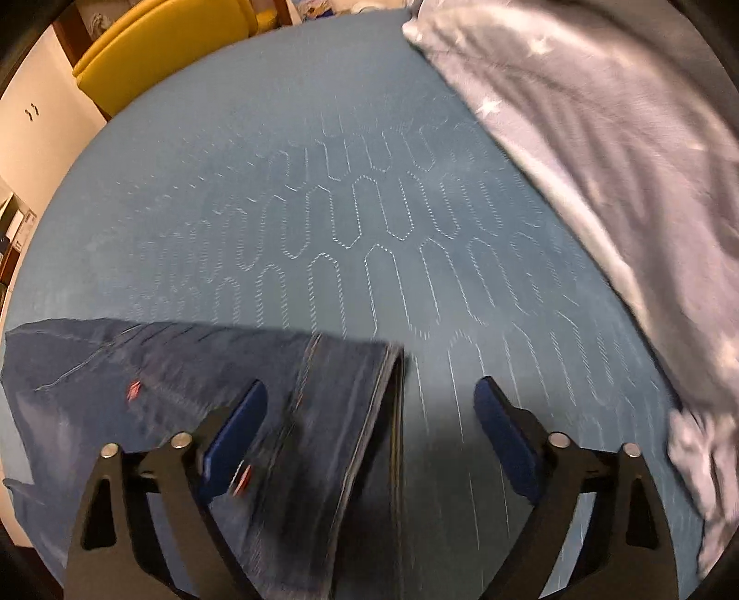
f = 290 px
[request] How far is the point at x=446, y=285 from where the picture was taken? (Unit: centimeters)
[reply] Somewhere near 17.4 centimeters.
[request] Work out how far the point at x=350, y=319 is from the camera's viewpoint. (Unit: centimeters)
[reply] Estimated at 17.2 centimeters.
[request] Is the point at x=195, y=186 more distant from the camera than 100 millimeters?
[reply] Yes
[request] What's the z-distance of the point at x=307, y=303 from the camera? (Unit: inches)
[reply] 7.1 inches.
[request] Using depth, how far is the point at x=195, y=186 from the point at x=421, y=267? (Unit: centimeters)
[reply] Straight line: 26.3 centimeters.
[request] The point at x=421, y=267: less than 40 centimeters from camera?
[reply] Yes
